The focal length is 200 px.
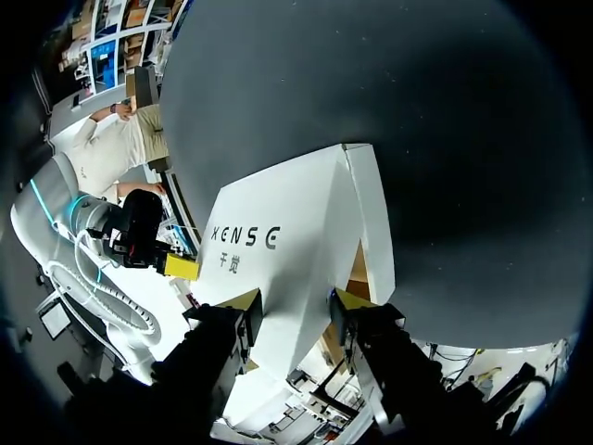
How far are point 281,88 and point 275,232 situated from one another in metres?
0.143

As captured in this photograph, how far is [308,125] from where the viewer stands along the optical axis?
16.4 centimetres

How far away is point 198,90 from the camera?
0.886 feet

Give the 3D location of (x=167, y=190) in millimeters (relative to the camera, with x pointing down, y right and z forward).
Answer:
(-221, -890, 1094)

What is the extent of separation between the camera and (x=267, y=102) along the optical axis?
7.21 inches

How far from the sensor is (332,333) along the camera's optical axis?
1122mm

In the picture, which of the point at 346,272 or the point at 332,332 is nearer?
the point at 346,272

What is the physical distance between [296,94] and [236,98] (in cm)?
10.9

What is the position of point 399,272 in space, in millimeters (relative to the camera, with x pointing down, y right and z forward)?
(46, 94, 160)

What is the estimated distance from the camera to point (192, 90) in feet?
0.944

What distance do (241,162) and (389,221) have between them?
0.700ft

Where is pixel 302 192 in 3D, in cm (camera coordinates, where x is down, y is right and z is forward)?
(-2.2, 0.3, 13.7)

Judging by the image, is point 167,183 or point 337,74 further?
point 167,183

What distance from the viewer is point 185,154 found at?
0.438 m

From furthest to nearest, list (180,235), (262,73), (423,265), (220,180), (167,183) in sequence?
1. (180,235)
2. (167,183)
3. (220,180)
4. (262,73)
5. (423,265)

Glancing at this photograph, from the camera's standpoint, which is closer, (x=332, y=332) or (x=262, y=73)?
(x=262, y=73)

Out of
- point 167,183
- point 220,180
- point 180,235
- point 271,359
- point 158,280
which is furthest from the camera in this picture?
point 158,280

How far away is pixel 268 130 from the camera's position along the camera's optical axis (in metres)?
0.201

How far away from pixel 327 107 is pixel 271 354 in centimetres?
19.3

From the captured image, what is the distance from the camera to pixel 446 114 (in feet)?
0.275

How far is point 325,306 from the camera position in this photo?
0.379 ft

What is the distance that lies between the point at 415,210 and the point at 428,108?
0.077m

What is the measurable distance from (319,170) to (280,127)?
3.61 inches
